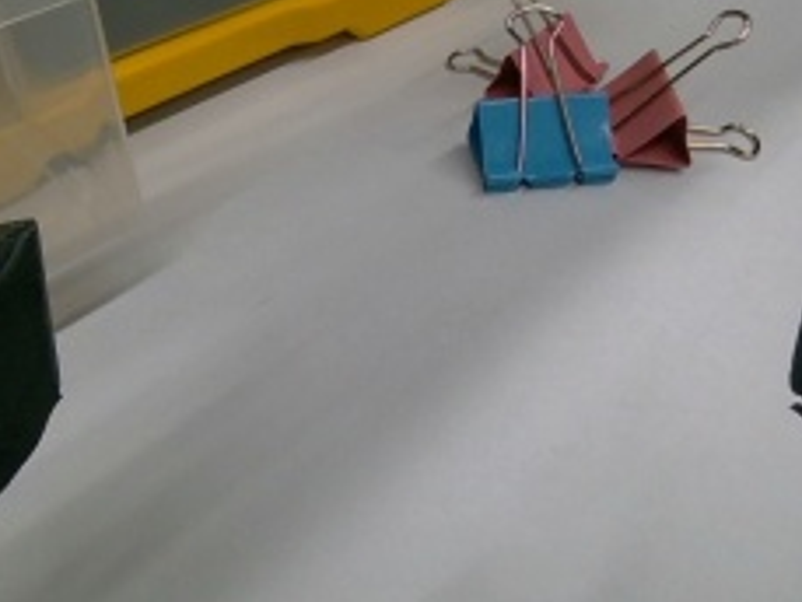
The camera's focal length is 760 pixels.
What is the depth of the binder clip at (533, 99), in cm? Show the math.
Real size ≈ 3.6 cm
Edge pixels: (475, 108), (586, 91)
Size in pixels = √((586 − 475)² + (108 − 91)²) = 112 px
Depth = focal length × real size ÷ size in pixels = 760 × 3.6 ÷ 112 = 24.4 cm
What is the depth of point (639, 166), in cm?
24.5
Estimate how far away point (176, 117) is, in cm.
26.6
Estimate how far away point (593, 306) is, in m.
0.202
